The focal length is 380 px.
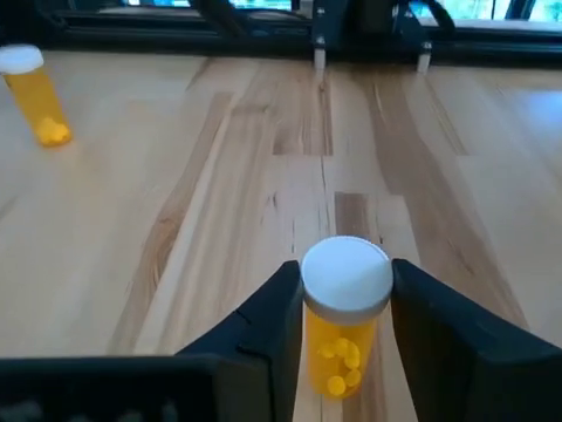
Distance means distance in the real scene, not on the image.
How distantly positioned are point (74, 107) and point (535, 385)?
1.189 ft

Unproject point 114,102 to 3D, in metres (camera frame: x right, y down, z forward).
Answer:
(-0.140, -0.092, 0.332)

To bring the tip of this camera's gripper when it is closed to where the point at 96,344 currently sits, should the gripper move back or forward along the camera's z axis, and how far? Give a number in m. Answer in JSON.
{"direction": "forward", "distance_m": 0.059}

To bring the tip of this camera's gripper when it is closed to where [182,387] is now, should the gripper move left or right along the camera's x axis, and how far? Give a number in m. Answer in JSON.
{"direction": "left", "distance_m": 0.029}

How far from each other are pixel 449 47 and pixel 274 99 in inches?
7.85

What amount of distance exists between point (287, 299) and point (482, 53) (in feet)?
1.343

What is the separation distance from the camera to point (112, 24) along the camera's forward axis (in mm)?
435

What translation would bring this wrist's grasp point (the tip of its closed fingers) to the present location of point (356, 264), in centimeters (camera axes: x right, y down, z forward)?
(0.1, -0.4, -0.6)

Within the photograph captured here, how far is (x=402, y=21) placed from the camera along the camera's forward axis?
1.275 feet

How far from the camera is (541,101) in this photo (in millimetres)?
327

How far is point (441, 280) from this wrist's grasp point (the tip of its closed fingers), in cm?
9.9

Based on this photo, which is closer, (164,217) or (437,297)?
(437,297)

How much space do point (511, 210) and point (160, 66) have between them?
343mm

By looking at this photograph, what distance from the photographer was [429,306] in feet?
0.240

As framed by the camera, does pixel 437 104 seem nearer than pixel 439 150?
No

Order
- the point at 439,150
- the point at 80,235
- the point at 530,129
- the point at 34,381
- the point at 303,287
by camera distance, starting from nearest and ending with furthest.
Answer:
the point at 34,381, the point at 303,287, the point at 80,235, the point at 439,150, the point at 530,129

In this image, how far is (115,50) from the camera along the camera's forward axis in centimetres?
41.4

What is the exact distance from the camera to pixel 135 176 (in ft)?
0.831

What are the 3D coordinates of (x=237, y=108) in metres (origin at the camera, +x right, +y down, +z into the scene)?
(-0.036, -0.086, 0.321)

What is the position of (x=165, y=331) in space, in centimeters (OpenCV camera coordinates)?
(-5.0, 5.3, 16.9)

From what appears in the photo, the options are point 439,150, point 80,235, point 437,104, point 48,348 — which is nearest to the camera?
point 48,348

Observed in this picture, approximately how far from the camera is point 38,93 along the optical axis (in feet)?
0.850

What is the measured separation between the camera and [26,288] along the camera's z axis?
0.189 m

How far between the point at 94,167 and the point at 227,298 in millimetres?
146

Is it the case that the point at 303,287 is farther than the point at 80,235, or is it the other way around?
the point at 80,235

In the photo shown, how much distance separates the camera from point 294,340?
0.277ft

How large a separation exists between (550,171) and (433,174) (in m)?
0.086
